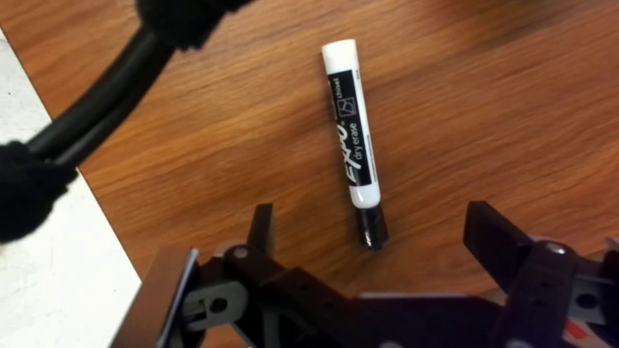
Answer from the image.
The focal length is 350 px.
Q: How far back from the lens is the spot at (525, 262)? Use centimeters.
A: Approximately 10.2 cm
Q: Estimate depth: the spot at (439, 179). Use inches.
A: Approximately 8.2 in
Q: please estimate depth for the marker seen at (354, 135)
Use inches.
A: Approximately 7.6 in
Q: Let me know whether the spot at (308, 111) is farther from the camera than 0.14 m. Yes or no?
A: Yes
